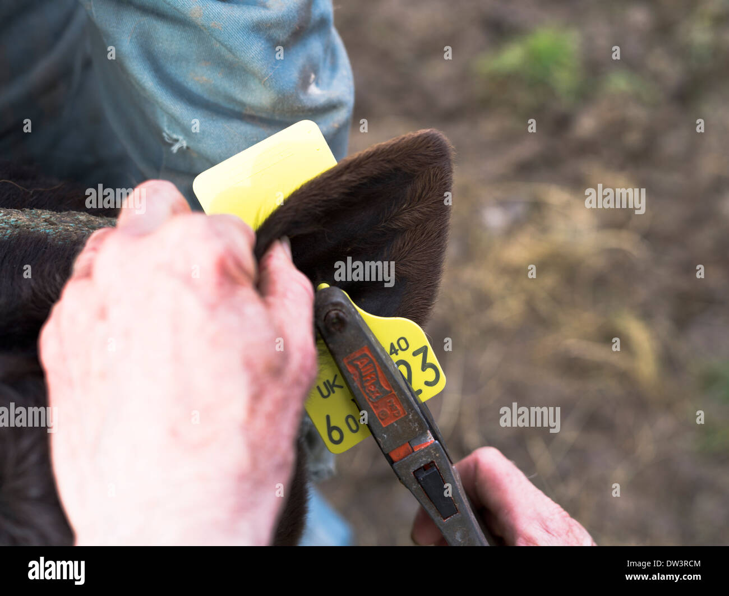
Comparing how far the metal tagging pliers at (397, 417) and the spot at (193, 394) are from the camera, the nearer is the spot at (193, 394).
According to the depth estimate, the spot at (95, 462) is 13.7 inches from the camera.
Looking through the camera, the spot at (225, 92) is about 19.8 inches away.
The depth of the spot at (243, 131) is 20.2 inches.
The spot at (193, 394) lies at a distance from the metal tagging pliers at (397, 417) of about 5.0 inches.
